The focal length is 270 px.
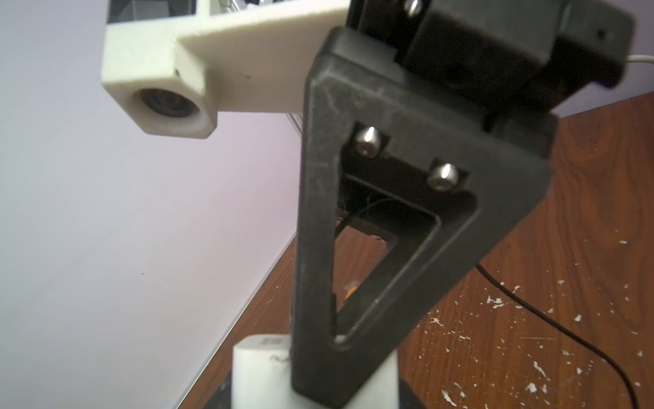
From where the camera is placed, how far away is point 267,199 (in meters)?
0.684

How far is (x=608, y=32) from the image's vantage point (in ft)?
0.199

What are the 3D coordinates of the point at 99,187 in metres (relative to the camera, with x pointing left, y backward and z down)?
(0.384, -0.435, -0.026)

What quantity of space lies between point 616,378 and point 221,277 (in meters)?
0.584

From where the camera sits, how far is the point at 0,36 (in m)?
0.380

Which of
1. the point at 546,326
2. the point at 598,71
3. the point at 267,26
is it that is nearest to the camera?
the point at 598,71

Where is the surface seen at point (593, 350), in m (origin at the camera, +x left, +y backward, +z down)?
(-0.231, -0.235, 0.118)

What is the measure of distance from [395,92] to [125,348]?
57.4cm

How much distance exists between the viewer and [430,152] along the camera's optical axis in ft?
0.210

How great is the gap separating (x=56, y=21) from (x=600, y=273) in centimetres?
79.3

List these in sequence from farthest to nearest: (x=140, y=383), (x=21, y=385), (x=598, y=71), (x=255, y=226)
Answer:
(x=255, y=226) → (x=140, y=383) → (x=21, y=385) → (x=598, y=71)

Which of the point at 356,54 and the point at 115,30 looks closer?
the point at 356,54

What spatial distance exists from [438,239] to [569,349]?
0.286m

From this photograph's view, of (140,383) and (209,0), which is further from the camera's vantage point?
(140,383)

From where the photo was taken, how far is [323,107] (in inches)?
2.51

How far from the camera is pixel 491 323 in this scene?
0.974ft

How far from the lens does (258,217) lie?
2.157 feet

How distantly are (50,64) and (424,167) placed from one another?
1.980ft

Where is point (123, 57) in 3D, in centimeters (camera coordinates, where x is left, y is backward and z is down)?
(6.5, -8.6, -4.3)

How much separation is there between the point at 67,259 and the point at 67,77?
0.271 meters

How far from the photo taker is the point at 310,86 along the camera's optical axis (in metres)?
0.064

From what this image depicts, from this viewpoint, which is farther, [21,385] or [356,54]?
[21,385]

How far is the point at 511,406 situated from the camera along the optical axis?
23.3 cm
